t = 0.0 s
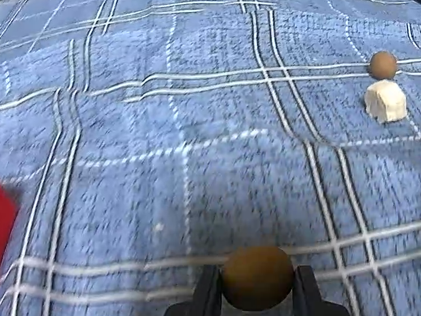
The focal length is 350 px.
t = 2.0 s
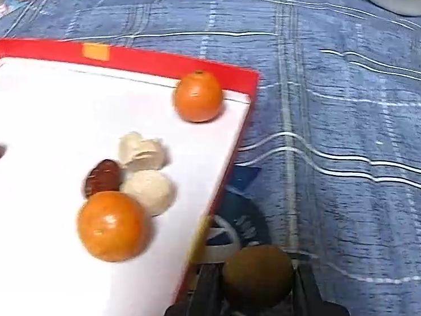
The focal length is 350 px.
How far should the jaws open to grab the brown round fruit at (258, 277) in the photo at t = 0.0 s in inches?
The span of the brown round fruit at (258, 277) in the photo at t = 0.0 s from edge to edge is 1.0 inches.

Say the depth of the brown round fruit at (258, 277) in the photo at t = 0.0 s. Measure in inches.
Seen from the camera, the brown round fruit at (258, 277) in the photo at t = 0.0 s lies at a depth of 4.4 inches.

